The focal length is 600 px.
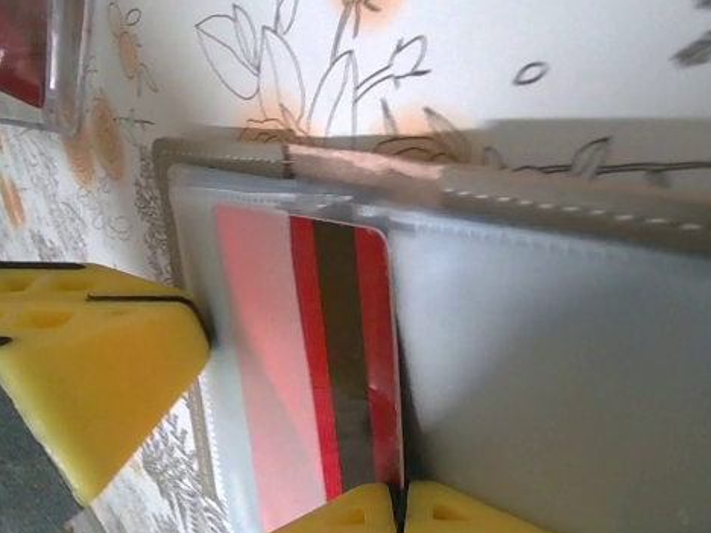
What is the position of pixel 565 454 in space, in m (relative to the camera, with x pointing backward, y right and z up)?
(-0.066, 0.024, -0.022)

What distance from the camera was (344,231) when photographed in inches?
3.42

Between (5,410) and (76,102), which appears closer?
(5,410)

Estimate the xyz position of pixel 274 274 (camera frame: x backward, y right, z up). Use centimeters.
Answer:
(-10.5, -1.4, -0.1)

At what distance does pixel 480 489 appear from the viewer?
78 millimetres

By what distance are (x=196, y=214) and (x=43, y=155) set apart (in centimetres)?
19.0

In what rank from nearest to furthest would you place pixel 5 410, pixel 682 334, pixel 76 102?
pixel 682 334 < pixel 5 410 < pixel 76 102

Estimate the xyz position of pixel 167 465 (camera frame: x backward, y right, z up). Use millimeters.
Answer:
(-255, -80, -85)

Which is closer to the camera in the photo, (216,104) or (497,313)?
(497,313)

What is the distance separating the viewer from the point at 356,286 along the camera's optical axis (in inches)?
3.41

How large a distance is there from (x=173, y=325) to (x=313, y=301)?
0.046 m

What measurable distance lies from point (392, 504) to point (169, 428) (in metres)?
0.175

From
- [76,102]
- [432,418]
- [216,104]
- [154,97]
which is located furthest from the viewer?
[76,102]

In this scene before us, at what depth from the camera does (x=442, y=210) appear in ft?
0.240

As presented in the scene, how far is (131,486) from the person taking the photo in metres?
0.338

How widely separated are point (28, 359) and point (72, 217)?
0.592 ft

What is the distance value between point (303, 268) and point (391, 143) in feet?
0.080

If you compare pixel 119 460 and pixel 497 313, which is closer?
pixel 497 313

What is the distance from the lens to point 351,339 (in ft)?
0.294

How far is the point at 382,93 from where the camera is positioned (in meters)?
0.088

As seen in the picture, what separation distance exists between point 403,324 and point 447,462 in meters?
0.020

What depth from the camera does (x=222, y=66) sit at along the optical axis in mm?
124

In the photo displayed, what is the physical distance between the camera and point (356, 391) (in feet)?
0.301
